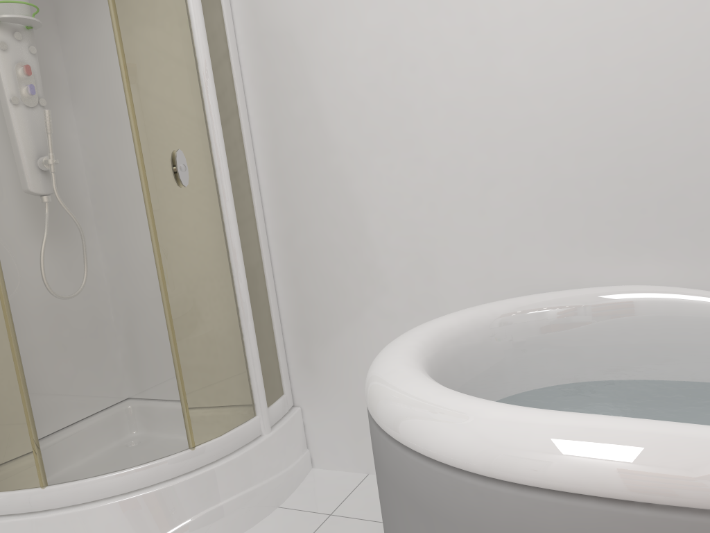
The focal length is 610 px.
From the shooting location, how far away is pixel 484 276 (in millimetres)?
1844

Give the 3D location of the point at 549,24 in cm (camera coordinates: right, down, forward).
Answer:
(52, -64, 164)

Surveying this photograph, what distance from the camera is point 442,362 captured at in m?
1.35

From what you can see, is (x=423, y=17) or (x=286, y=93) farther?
(x=286, y=93)

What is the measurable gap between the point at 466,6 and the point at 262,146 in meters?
0.81

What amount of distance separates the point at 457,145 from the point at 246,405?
105 cm

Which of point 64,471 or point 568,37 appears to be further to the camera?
point 64,471

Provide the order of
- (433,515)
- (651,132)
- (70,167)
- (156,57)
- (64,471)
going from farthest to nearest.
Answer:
(70,167), (64,471), (156,57), (651,132), (433,515)

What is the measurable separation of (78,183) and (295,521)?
1.58m

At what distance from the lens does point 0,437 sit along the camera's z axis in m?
1.67

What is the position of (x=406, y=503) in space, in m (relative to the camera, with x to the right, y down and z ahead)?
(0.08, 0.38, 1.00)

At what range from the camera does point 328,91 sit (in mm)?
1975

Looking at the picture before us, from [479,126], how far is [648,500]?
1.25m

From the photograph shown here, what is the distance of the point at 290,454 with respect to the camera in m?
2.13

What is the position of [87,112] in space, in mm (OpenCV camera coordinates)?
(-1072, -619, 2467)

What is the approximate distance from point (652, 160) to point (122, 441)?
2191mm

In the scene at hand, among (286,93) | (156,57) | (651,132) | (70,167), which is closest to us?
(651,132)

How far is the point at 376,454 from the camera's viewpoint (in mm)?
1123

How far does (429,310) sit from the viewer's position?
76.6 inches

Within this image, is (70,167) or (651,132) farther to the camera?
(70,167)

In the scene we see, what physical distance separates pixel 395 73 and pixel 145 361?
156cm

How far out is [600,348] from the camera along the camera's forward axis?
1.56 meters

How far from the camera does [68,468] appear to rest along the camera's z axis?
7.56 ft
